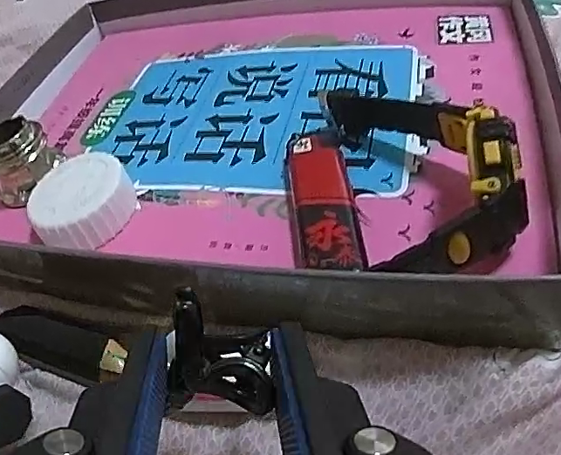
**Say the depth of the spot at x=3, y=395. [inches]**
5.3in.

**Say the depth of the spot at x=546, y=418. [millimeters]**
141mm.

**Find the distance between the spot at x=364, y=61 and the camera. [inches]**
10.9in.

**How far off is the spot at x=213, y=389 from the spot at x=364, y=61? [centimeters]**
21.5cm.

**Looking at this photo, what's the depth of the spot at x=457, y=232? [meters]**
0.156m.

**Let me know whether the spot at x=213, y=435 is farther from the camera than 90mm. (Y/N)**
Y.

